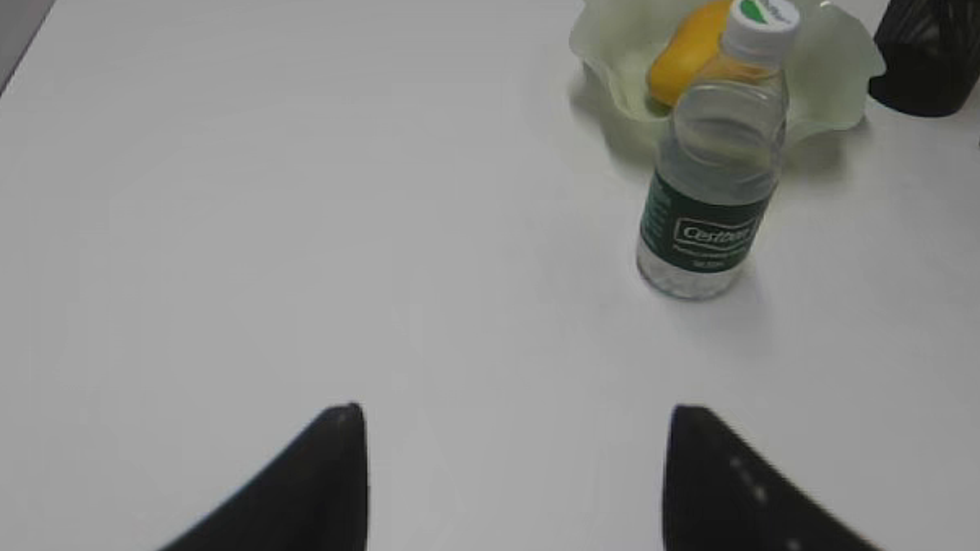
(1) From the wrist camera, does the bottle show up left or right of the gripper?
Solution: right
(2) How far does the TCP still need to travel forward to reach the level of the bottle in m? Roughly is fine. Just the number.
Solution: 0.28
